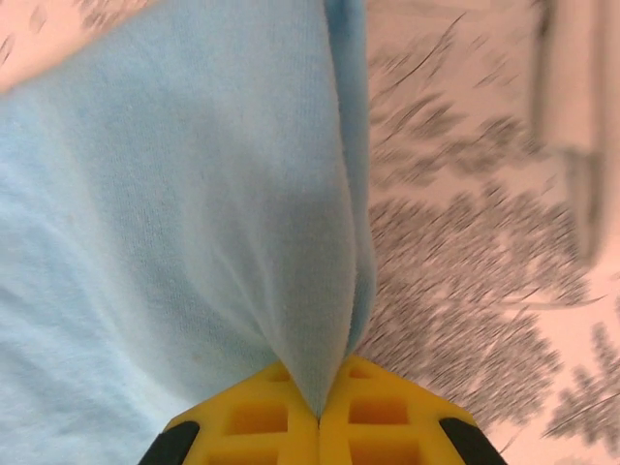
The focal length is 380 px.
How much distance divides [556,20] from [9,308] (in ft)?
0.77

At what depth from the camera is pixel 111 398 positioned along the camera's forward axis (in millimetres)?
133

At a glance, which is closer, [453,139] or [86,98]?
[86,98]

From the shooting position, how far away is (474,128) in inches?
6.17

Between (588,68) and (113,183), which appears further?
(588,68)

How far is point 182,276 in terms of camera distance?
12.6cm

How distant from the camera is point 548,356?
0.537ft

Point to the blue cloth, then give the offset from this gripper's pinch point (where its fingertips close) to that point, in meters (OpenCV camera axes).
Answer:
(194, 213), offset (-0.040, -0.042, 0.031)

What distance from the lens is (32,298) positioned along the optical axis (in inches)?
5.02

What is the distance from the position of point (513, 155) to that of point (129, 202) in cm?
15.3

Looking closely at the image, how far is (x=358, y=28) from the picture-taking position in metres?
0.14

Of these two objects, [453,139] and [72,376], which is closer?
[72,376]

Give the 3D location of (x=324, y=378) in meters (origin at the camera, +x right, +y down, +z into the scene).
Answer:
(0.002, 0.030, 0.077)

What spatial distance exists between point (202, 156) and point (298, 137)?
33 millimetres

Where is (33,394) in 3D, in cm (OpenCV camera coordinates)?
(-9.6, 5.6, 12.8)

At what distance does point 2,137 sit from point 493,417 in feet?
0.70

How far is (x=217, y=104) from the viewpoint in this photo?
12.3cm

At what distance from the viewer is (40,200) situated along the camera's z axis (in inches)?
4.98
